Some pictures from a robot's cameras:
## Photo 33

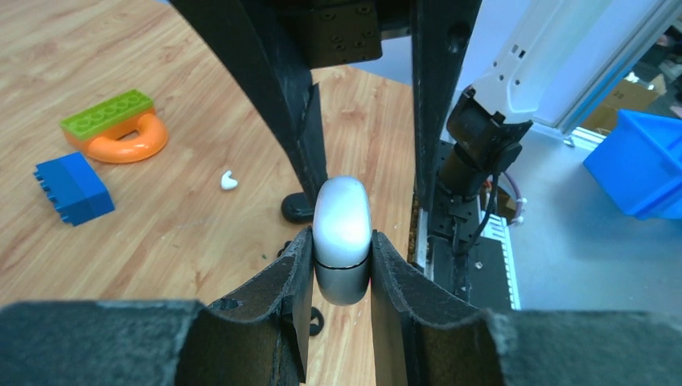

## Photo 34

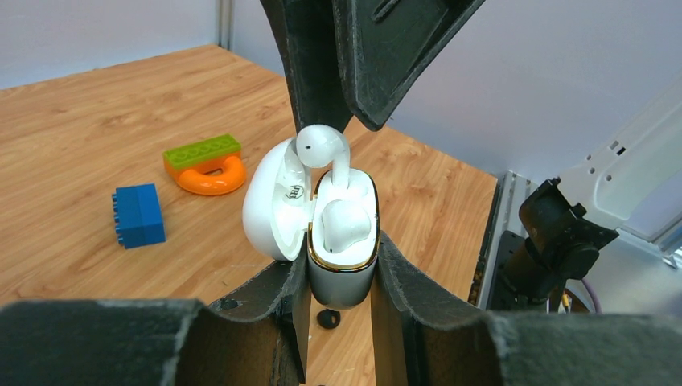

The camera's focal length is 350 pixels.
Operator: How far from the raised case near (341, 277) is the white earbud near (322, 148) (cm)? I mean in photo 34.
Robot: I get 4.2 cm.
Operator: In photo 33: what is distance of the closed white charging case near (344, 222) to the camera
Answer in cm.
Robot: About 12.5 cm from the camera.
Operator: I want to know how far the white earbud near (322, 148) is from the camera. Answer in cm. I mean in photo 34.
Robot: The depth is 11.2 cm.
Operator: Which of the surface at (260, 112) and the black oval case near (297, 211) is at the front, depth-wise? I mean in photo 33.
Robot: The nearer one is the surface at (260, 112).
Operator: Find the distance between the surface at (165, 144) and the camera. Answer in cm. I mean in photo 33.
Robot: About 42.8 cm from the camera.
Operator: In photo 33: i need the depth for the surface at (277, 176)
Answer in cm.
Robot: That's 44.4 cm.
